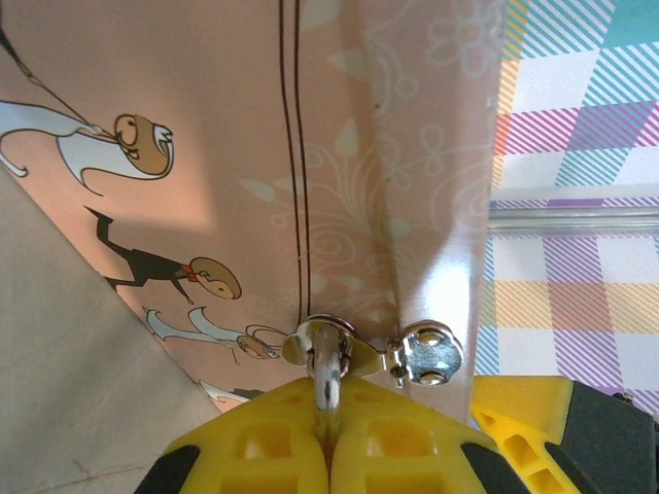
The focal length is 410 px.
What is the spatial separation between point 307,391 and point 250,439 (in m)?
0.01

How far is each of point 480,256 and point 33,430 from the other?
3.61 inches

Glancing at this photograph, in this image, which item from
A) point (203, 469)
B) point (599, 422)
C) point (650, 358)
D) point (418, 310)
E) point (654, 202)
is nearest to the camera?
point (203, 469)

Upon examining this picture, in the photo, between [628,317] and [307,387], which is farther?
[628,317]

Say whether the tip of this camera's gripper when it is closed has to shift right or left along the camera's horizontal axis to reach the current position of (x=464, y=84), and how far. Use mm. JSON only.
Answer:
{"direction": "right", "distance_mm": 17}

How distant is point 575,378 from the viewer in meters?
0.63

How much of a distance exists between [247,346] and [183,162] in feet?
0.19

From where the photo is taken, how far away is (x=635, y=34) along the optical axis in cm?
45.2

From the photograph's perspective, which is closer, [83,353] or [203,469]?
[203,469]

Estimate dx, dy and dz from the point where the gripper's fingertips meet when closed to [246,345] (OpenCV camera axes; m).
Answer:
(-0.021, -0.010, 0.014)

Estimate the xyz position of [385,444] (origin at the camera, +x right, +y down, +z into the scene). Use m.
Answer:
(0.011, 0.035, 0.072)

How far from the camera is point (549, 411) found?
143 millimetres

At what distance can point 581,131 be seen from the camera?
0.58 meters

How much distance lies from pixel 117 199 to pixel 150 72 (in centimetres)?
2.8

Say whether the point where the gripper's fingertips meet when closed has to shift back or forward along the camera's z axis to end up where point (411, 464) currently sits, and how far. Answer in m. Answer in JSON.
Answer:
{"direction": "back", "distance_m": 0.034}

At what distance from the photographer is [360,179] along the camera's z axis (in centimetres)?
6.3

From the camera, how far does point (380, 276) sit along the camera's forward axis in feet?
0.25

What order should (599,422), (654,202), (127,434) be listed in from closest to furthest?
(127,434)
(599,422)
(654,202)

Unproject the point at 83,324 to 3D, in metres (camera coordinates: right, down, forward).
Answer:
(-0.054, 0.017, 0.091)

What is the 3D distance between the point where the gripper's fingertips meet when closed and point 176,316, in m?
0.04

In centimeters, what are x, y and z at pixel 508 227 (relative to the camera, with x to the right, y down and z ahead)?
(35.0, -3.9, 76.4)

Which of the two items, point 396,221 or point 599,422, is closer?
point 396,221

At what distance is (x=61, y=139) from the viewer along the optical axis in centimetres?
6.7

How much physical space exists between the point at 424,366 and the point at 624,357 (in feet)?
2.34

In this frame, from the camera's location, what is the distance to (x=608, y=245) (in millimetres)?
712

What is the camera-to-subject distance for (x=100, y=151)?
68 mm

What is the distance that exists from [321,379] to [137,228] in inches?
1.83
